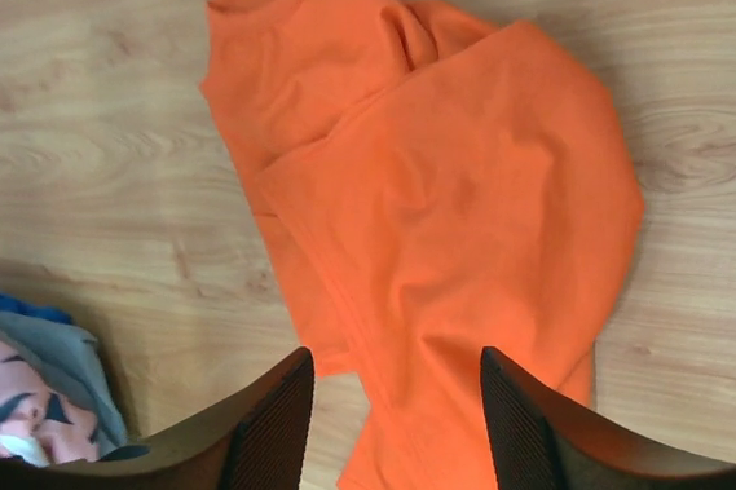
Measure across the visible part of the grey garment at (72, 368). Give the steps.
Actual span ≈ 14.9 cm
Edges: (25, 316), (126, 429)
Apparent span = √((126 - 25)² + (429 - 316)²) = 152 px
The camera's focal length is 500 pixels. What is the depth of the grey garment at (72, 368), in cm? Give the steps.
Distance from the camera = focal length × actual span / apparent span = 500 × 14.9 / 152 = 49.0 cm
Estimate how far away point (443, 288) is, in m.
0.289
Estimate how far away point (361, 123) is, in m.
0.286
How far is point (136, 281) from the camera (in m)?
0.470
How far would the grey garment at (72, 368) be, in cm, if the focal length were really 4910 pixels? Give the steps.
Distance from the camera = focal length × actual span / apparent span = 4910 × 14.9 / 152 = 481.3 cm
